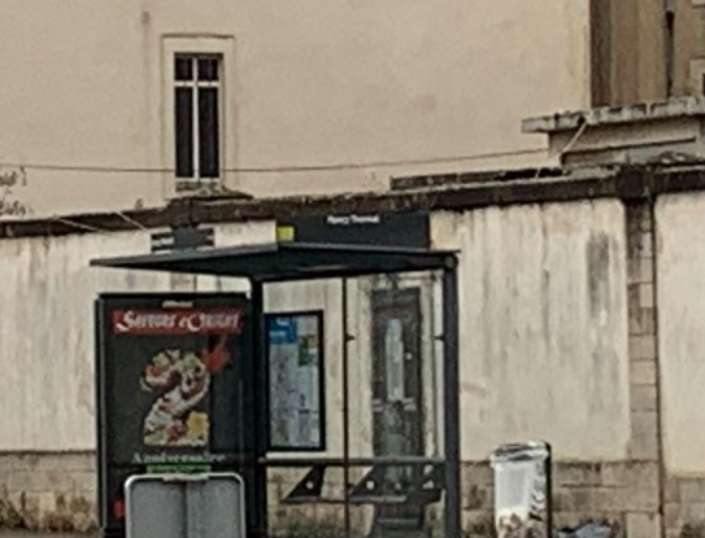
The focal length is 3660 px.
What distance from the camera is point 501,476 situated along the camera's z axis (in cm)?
2618

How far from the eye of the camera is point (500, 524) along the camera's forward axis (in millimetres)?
26226

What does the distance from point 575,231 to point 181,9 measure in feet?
84.4

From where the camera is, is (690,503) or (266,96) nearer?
(690,503)

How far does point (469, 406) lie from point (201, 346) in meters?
2.37

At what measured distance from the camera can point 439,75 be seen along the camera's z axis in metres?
56.0

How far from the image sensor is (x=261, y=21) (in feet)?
181

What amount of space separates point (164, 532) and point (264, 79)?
3975 cm

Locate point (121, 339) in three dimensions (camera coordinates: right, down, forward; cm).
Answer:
(-190, 58, 3018)

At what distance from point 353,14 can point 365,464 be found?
27.3 metres

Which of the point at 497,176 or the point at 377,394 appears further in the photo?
the point at 497,176

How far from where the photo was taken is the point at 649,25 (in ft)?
191

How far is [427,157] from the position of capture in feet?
182

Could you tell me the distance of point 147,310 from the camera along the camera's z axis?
30.0 metres

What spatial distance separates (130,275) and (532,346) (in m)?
5.75

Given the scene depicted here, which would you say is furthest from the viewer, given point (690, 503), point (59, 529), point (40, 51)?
point (40, 51)

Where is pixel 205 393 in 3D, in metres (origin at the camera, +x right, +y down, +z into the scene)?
(-1.20, 1.02, 29.91)

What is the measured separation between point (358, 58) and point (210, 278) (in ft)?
75.8

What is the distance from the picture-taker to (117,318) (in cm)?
3007

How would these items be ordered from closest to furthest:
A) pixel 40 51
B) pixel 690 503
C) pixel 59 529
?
1. pixel 690 503
2. pixel 59 529
3. pixel 40 51

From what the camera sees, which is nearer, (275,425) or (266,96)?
(275,425)

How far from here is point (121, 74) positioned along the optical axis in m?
54.0

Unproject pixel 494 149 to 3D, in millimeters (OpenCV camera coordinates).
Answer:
(2177, -1838, 56348)
